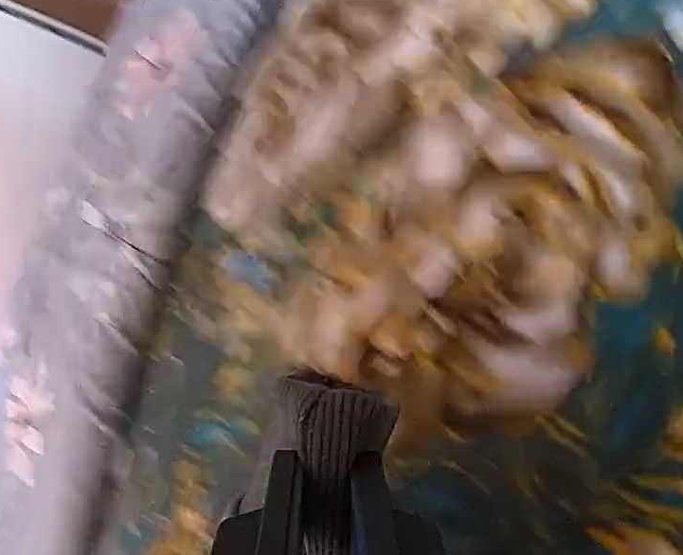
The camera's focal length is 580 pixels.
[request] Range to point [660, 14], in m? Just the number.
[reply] 0.197
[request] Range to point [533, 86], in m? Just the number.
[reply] 0.242
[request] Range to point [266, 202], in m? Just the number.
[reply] 0.407
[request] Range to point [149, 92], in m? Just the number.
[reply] 0.573
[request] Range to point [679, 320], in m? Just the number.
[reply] 0.161
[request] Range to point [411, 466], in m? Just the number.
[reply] 0.227
